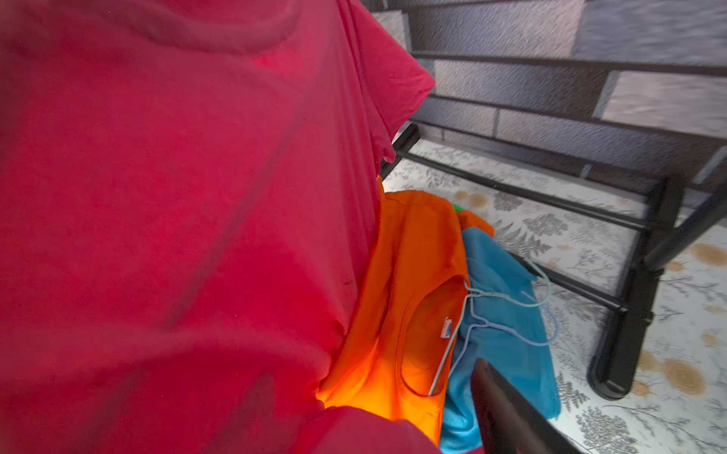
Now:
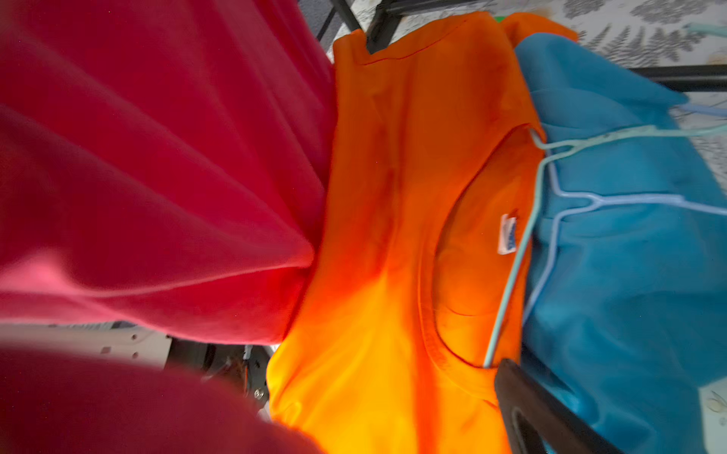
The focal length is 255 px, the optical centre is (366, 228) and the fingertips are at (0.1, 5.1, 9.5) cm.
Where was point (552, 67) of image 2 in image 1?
[479, 249]
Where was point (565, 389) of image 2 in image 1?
[460, 414]
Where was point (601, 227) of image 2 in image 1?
[487, 335]
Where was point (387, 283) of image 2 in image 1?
[379, 342]
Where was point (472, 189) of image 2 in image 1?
[430, 297]
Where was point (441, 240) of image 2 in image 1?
[411, 321]
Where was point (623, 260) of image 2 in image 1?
[492, 353]
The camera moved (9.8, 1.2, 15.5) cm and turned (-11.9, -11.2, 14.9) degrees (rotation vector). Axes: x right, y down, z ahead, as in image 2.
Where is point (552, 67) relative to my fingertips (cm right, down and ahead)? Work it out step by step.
In image 1: (479, 249)
Lens distortion: small, but non-square pixels can throw off triangulation
Estimated depth ≈ 20.1 cm
Right of the camera ≈ 14.7 cm
Down from the camera ≈ -11.9 cm
From the fingertips = (right, down, depth) − fingertips = (14.7, -11.9, 20.1) − (0.1, 5.1, 9.5) = (14.6, -17.0, 10.6) cm
Is that point where the fingertips would close? no
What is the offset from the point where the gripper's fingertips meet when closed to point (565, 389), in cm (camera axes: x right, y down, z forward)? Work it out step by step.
In image 1: (460, 414)
Lens distortion: small, but non-square pixels can throw off triangulation
Estimated depth ≈ 14.3 cm
Right of the camera ≈ 11.2 cm
Down from the camera ≈ 8.4 cm
From the fingertips = (right, down, depth) − fingertips = (11.2, 8.4, 14.3) − (0.1, 5.1, 9.5) = (11.1, 3.3, 4.8) cm
Is that point where the fingertips would close? no
